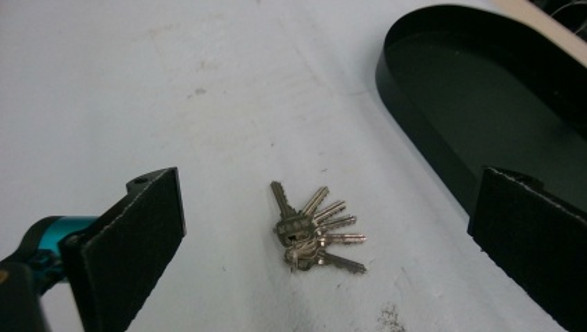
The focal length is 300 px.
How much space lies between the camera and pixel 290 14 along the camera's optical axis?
0.315 meters

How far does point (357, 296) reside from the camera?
181 millimetres

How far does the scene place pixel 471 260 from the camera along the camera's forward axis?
0.638 ft

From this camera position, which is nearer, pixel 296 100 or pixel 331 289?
pixel 331 289

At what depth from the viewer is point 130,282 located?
64 millimetres

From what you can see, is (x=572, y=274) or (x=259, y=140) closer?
(x=572, y=274)

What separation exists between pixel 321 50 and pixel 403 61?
0.255 ft

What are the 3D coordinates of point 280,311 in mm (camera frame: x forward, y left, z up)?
(176, 7, -86)

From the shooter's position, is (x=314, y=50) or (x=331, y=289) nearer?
(x=331, y=289)

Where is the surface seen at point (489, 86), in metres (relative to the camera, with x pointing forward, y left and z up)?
(0.272, -0.178, 0.072)

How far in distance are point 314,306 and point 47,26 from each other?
0.354 m

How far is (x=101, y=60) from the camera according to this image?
0.273m

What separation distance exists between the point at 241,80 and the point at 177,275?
0.544 feet

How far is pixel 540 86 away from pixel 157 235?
13.25 inches

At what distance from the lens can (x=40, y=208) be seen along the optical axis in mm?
202

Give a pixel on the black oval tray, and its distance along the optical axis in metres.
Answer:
(443, 104), 0.259 metres

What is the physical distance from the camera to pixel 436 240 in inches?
7.90

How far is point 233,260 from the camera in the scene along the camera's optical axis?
0.189 meters
